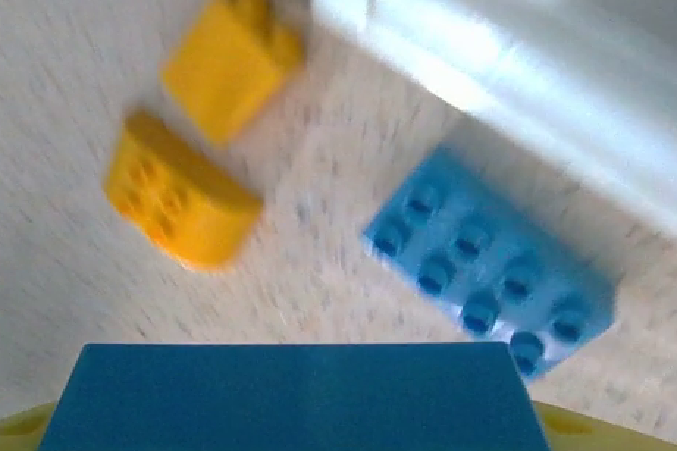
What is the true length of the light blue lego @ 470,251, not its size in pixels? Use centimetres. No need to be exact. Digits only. 6
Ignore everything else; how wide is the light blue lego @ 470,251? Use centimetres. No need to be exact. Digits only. 3
